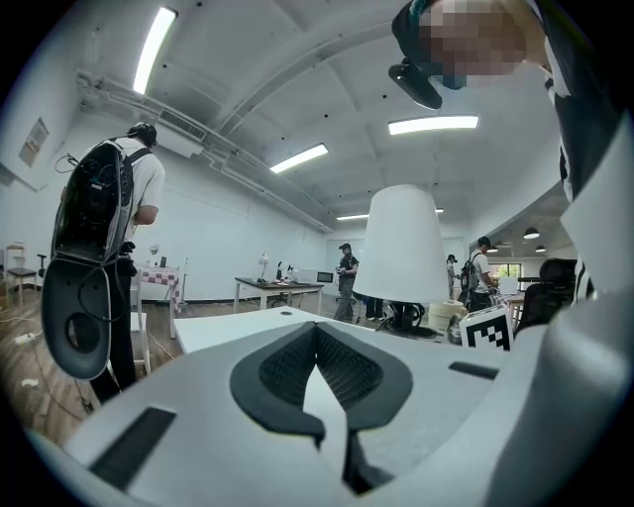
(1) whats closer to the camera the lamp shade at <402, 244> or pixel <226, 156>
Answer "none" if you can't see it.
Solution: the lamp shade at <402, 244>
